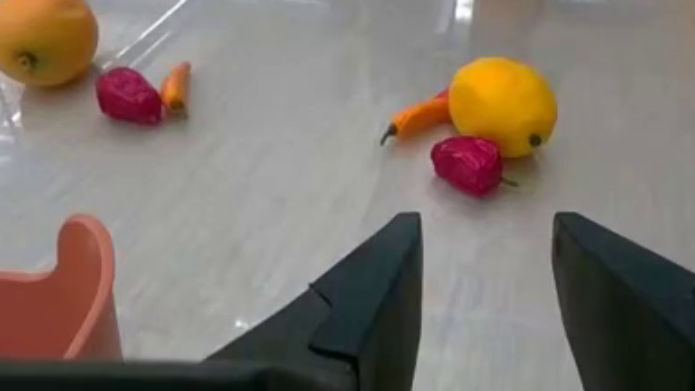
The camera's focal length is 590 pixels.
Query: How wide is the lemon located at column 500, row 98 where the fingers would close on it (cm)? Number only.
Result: 5.9
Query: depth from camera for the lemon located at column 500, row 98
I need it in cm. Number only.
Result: 30.1
